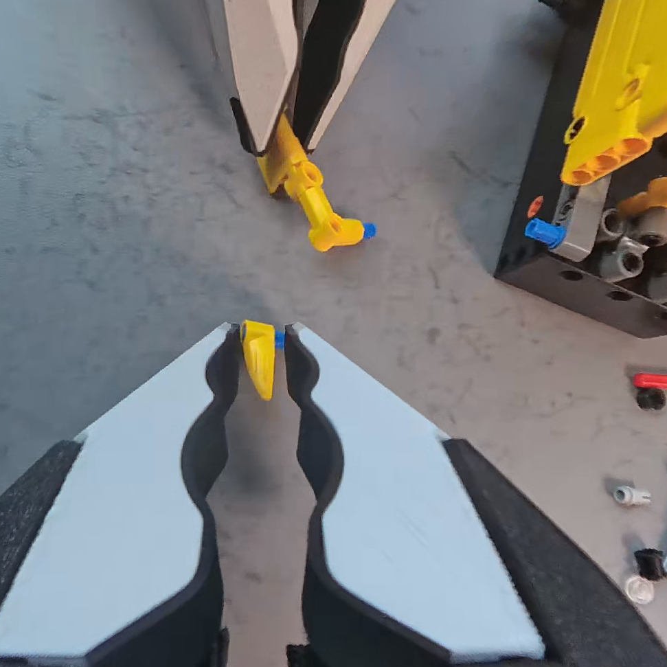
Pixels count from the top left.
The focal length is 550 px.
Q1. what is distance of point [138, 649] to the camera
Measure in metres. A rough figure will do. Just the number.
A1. 0.06

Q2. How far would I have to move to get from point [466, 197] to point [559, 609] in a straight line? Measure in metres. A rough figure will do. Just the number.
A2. 0.14

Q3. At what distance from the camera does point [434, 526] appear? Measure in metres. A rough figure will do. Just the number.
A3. 0.08

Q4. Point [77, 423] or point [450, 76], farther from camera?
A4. point [450, 76]

